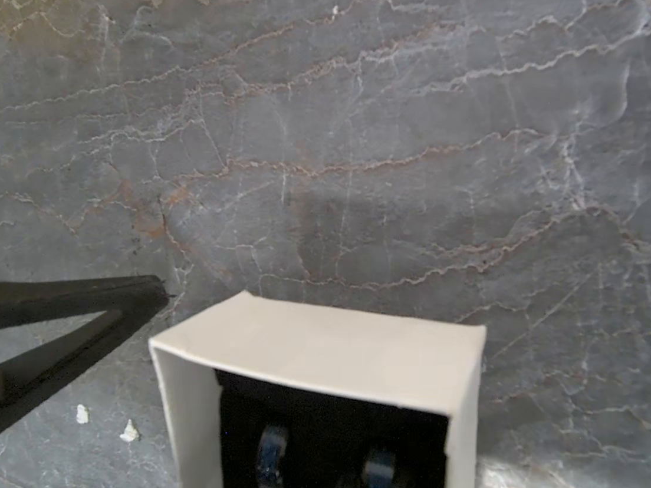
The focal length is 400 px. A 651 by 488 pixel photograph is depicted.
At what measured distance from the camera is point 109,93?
18.0 cm

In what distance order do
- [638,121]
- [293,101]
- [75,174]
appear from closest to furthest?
[638,121] → [293,101] → [75,174]

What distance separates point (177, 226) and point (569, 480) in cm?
15.7

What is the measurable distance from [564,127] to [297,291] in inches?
3.73

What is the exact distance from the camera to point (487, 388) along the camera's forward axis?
0.372ft

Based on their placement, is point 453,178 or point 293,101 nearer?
point 453,178

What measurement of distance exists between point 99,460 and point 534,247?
202mm

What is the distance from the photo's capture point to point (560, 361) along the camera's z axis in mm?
105

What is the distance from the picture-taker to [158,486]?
172 mm

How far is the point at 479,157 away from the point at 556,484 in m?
0.092

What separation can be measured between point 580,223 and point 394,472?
0.078 m

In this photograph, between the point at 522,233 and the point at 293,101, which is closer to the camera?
the point at 522,233

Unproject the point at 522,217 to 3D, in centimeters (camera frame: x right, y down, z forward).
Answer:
(5.6, -0.7, 11.0)

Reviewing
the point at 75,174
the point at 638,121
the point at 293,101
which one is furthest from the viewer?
the point at 75,174

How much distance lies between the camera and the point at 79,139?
0.188 m

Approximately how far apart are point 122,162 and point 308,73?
0.089m

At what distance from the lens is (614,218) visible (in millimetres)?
100

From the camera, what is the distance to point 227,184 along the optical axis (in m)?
0.155

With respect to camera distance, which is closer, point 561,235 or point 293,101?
point 561,235

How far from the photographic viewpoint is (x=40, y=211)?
7.90 inches

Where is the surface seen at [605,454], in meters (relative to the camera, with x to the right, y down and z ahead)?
(0.078, 0.054, 0.100)

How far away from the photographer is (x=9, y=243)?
211 millimetres

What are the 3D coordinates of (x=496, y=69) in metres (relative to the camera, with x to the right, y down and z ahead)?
(0.049, -0.046, 0.113)
